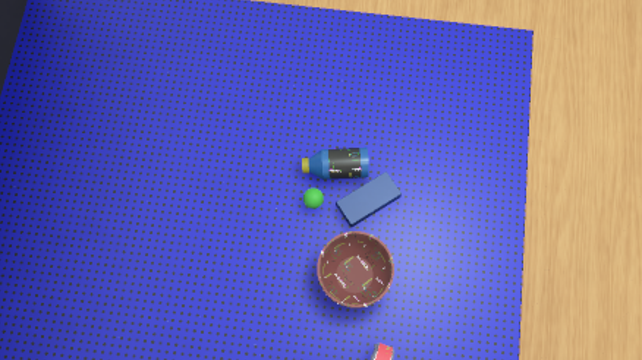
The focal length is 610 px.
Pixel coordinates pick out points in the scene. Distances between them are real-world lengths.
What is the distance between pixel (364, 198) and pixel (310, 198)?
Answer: 10.4 cm
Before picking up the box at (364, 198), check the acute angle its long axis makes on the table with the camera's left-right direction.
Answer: 32°
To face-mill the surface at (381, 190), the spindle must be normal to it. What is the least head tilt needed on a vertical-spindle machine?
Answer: 0°
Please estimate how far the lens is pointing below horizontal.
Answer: 71°
